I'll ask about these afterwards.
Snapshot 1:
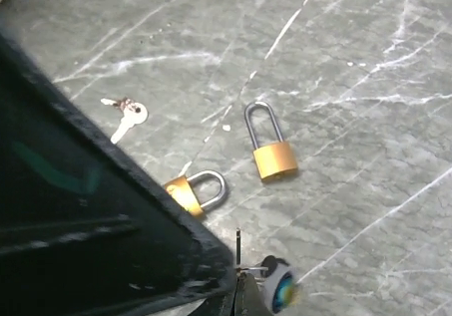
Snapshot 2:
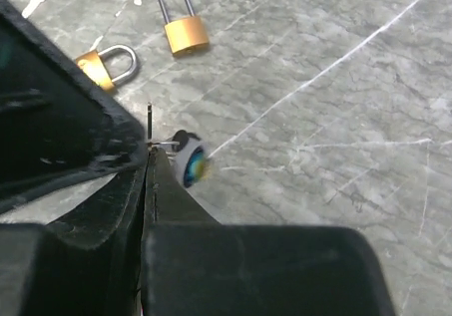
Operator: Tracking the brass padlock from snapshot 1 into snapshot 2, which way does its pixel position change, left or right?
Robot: left
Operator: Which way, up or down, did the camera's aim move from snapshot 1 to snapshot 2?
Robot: down
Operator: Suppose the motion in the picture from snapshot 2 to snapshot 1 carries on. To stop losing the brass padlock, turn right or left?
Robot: right
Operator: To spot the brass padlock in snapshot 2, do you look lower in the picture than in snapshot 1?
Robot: no
